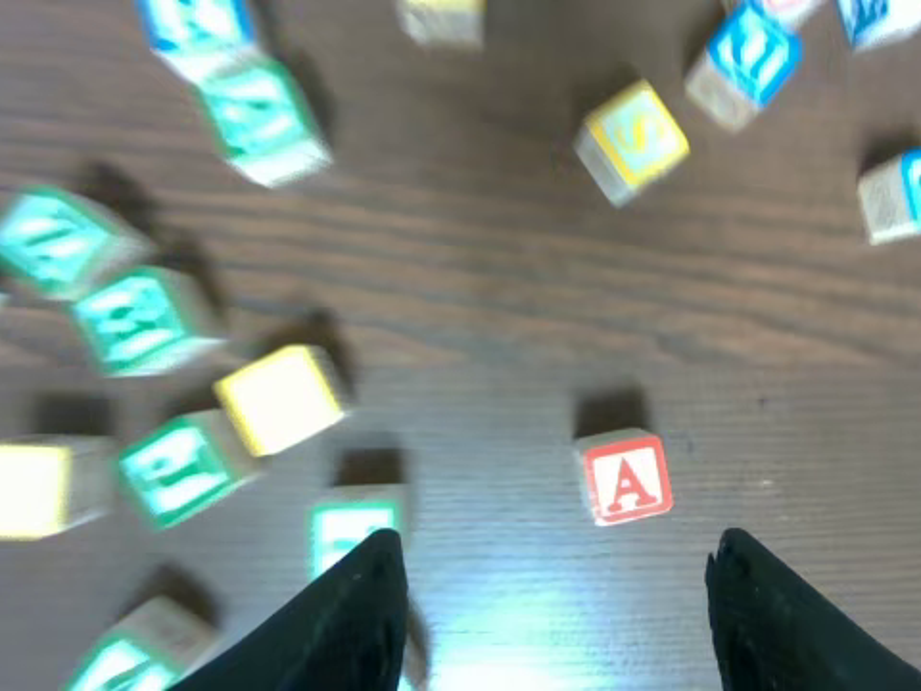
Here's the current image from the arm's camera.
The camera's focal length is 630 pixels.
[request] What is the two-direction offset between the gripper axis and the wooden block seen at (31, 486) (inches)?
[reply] It's 6.9 inches to the left and 2.4 inches down in the gripper's frame.
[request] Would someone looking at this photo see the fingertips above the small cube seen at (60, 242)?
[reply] No.
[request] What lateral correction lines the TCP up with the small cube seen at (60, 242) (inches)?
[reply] I'd say 6.6 inches to the left.
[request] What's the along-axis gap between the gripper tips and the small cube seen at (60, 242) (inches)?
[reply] 5.2 inches more.
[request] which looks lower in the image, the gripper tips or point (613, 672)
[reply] In the image, point (613, 672) appears lower than the gripper tips.
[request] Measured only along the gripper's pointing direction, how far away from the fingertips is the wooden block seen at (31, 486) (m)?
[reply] 0.093 meters.
